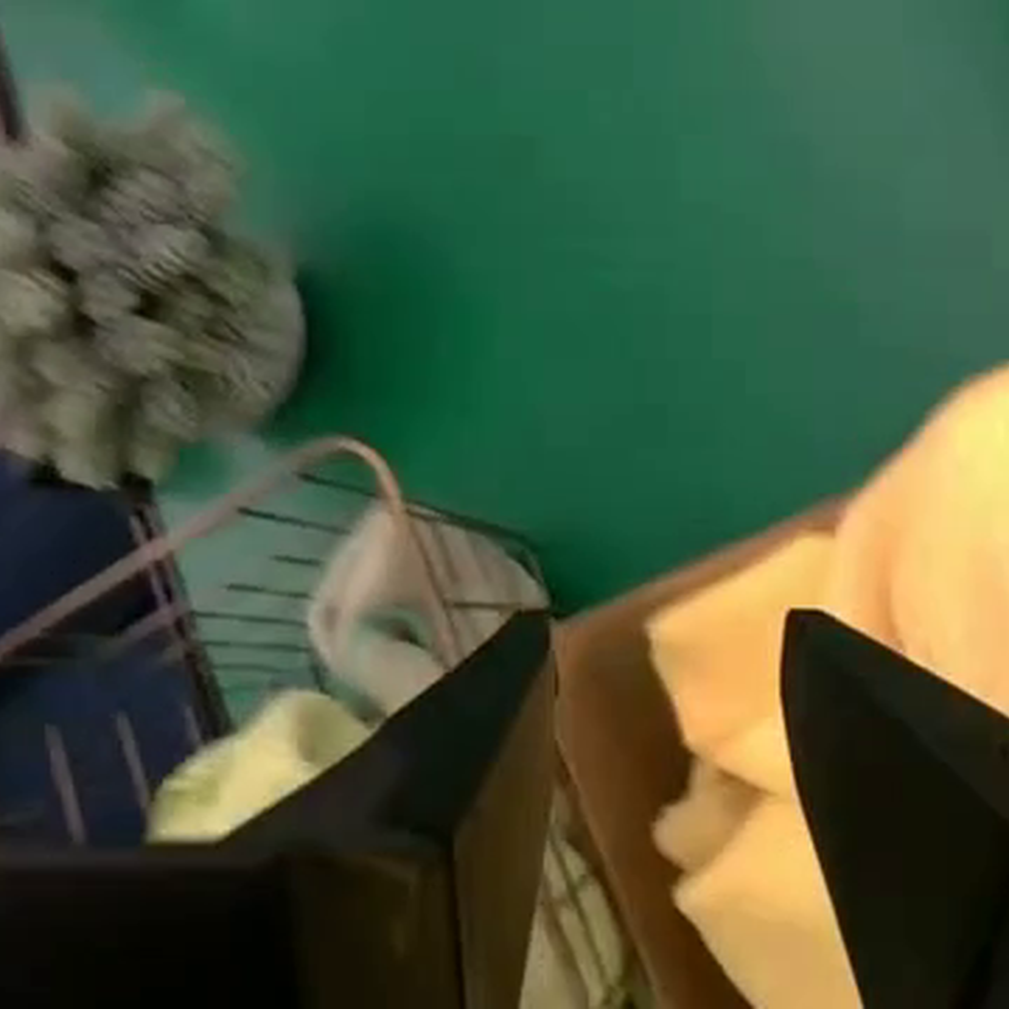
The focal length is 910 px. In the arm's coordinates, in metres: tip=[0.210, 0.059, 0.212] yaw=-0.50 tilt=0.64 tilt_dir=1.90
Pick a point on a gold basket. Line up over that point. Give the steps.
Gold basket: pixel (424, 550)
Going straight down, the gripper lands at: (893, 600)
Error right in the picture ≈ -0.150 m
Error up in the picture ≈ 0.014 m
Picture right, in the arm's axes = (cos(yaw), sin(yaw)) = (cos(-0.50), sin(-0.50)) = (0.878, -0.479)
Picture up, in the arm's axes = (-sin(yaw), cos(yaw)) = (0.479, 0.878)
Move = error right × picture right + error up × picture up = -0.150 × (0.878, -0.479) + 0.014 × (0.479, 0.878) = (-0.125, 0.084) m
New position = tip + move = (0.210, 0.059) + (-0.125, 0.084) = (0.085, 0.143) m
Distance to move = √((-0.125)² + 0.084²) = 0.151 m
Lined up to begin with (within 0.02 m)? 0.151 ≥ 0.02, so no
